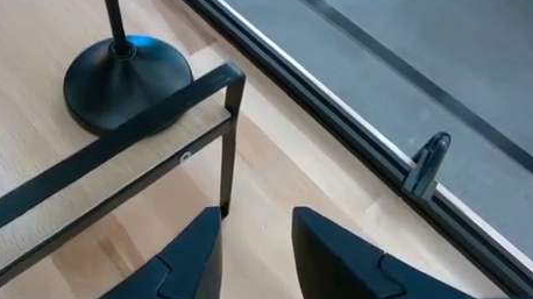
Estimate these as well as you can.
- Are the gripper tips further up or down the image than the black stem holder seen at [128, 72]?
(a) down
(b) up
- a
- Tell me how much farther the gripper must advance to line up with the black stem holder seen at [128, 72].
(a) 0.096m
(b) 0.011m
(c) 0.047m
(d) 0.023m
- a
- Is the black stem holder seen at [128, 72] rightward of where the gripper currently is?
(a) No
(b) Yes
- a
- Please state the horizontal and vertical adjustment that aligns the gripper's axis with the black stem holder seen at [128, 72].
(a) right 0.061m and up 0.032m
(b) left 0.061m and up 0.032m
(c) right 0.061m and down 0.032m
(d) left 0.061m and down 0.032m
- b
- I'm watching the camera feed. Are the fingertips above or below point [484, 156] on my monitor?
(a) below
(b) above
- a
